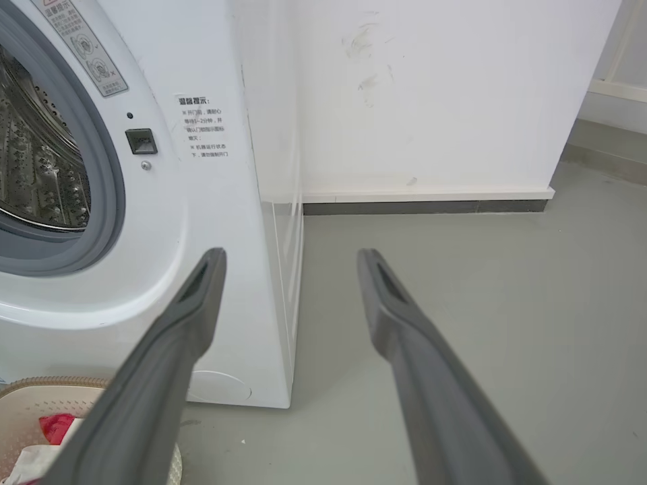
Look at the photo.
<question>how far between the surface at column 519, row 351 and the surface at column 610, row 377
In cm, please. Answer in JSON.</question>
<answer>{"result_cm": 14.6}</answer>
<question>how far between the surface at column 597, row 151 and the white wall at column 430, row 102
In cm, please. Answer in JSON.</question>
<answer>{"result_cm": 76.7}</answer>
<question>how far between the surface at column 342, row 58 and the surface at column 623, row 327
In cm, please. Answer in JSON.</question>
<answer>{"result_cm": 80.4}</answer>
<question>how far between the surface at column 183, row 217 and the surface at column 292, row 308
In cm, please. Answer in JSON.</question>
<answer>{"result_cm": 32.5}</answer>
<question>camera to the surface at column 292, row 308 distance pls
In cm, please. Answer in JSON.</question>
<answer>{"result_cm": 58.4}</answer>
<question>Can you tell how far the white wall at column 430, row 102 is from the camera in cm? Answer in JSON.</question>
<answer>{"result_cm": 81.3}</answer>
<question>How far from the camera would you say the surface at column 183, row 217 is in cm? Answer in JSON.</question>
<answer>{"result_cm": 30.0}</answer>
